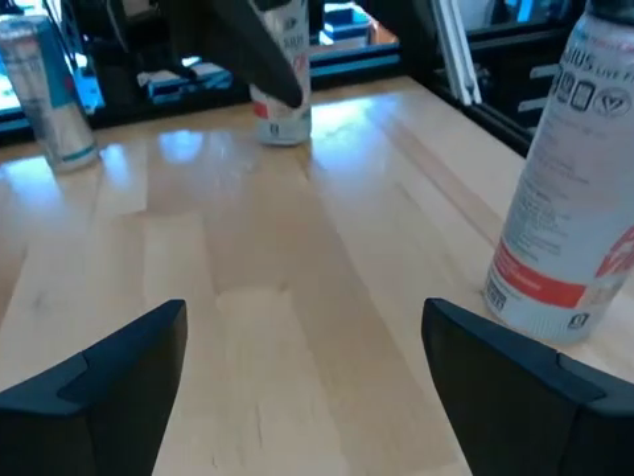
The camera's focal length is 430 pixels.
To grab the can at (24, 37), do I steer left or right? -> Should be left.
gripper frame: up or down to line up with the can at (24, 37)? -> Go up.
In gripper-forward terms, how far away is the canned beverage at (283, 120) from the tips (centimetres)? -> Around 31.7 cm forward.
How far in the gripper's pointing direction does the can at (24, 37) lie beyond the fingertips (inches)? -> 11.4 in forward.
